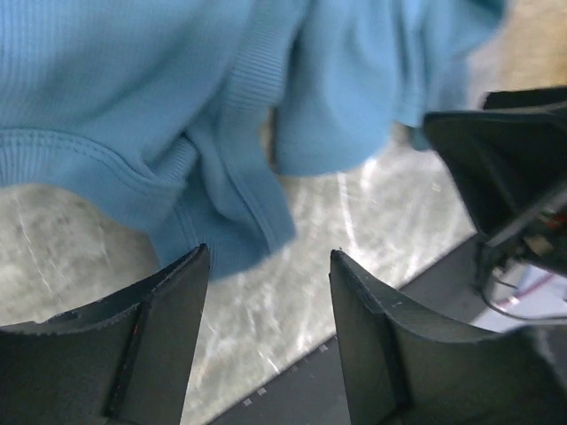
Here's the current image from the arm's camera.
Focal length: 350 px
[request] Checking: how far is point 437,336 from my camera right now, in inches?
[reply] 2.5 inches
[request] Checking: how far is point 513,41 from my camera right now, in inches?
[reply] 10.5 inches
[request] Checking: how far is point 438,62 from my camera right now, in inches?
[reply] 7.2 inches
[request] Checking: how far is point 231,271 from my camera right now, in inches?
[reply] 6.3 inches
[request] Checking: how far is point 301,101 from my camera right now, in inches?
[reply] 5.5 inches
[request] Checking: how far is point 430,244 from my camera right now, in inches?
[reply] 11.5 inches
